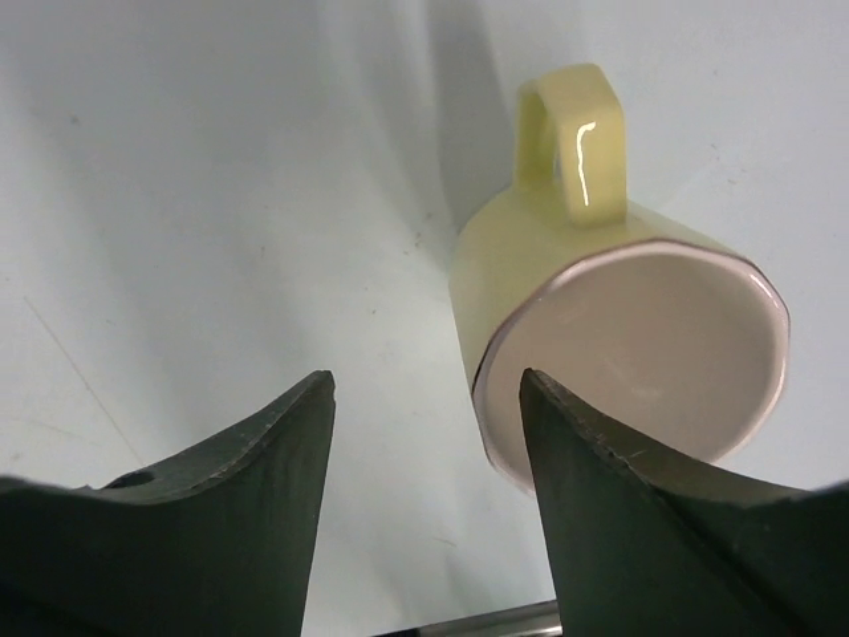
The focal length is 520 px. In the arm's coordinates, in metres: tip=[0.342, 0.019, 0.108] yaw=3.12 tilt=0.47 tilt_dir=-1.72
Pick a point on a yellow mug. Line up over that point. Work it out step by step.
Yellow mug: pixel (624, 345)
Spot straight below the gripper: (414, 274)
Error right in the image ~ 0.074 m
Error up in the image ~ -0.008 m
Image right, in the arm's axes = (cos(yaw), sin(yaw)) = (cos(3.12), sin(3.12)) = (-1.000, 0.022)
Image up, in the arm's axes = (-sin(yaw), cos(yaw)) = (-0.022, -1.000)
Move = error right * image right + error up * image up = 0.074 * (-1.000, 0.022) + (-0.008) * (-0.022, -1.000) = (-0.074, 0.010) m
New position = tip + move = (0.342, 0.019) + (-0.074, 0.010) = (0.268, 0.029) m
Length of the move = sqrt((-0.074)**2 + 0.010**2) = 0.075 m
Lined up before moving (within 0.02 m)? 0.075 >= 0.02, so no
